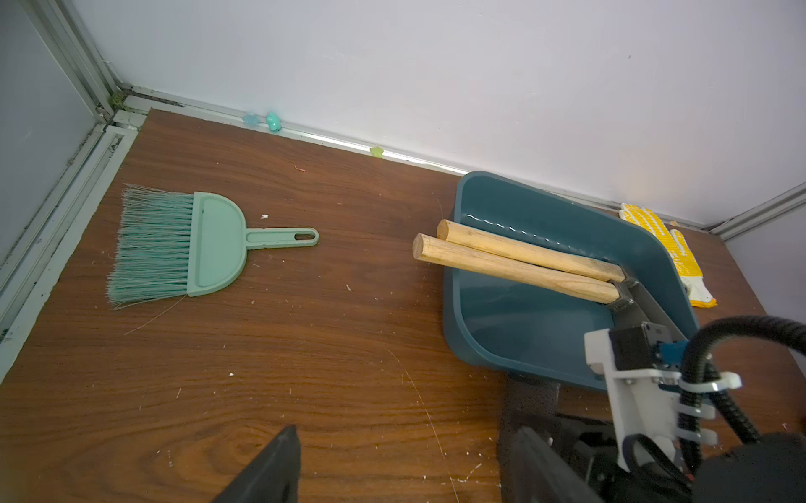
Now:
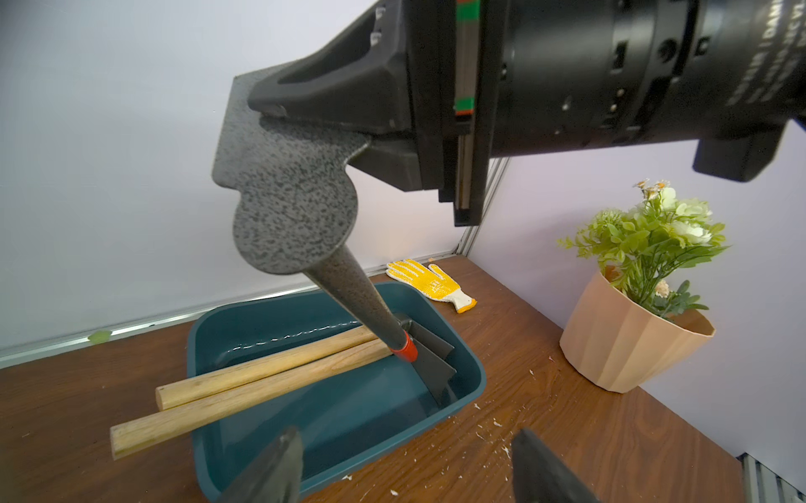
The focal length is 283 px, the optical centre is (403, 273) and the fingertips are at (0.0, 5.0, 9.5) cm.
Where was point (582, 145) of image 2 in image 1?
out of view
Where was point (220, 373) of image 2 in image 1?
[483, 234]
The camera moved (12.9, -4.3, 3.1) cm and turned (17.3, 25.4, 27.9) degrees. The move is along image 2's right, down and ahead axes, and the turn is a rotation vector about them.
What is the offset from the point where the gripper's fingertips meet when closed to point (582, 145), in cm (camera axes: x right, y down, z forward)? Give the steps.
Match in image 1: out of view, so can't triangulate
Depth by eye ~ 10.1 cm
Right of the camera ~ 6.4 cm
Down from the camera ~ -4.3 cm
From the fingertips = (right, down, depth) - fingertips = (6.4, -4.3, 10.1) - (0.0, 5.0, 9.5) = (6.4, -9.3, 0.6) cm
Between the fingers? no
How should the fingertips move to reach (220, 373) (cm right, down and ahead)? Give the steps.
Match in image 1: (483, 234)
Lens distortion: small
Without the rotation = (483, 234) rotated by (-17.3, -25.4, -27.9) degrees = (353, 316)
Disparity in x = 353 - 220 = 133 px
Pixels from centre = 353 - 403 = -50 px
Depth = (focal length * move right - pixels from centre * move ahead) / disparity = (283 * 12.9 - (-50) * 3.1) / 133 = (3650.7 - (-155)) / 133 = 3805.7 / 133 = 28.6 cm
Right of the camera ~ -18.5 cm
Down from the camera ~ 9.4 cm
From the fingertips = (right, down, depth) - fingertips = (-18.5, 9.4, 28.6) - (0.0, 5.0, 9.5) = (-18.5, 4.4, 19.1) cm
Between the fingers? no
